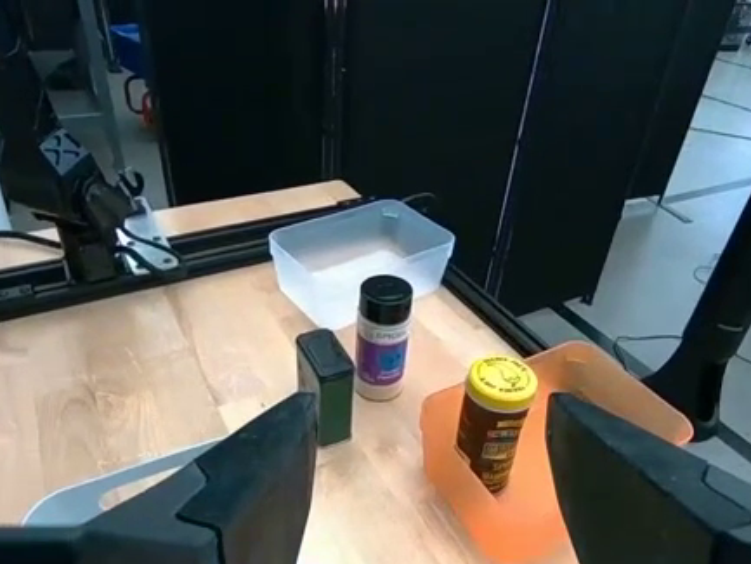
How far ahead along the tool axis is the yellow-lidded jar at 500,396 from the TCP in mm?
241
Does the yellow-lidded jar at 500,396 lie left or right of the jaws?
right
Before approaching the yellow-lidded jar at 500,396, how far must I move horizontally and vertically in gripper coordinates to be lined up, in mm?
72 to the right; 130 down
